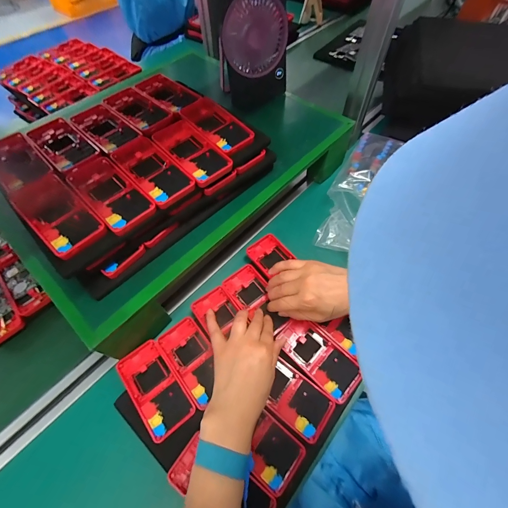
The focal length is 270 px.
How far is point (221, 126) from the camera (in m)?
0.414
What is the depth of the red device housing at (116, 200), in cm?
36.0
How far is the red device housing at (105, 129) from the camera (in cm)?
43.2
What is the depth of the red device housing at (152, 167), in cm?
38.0
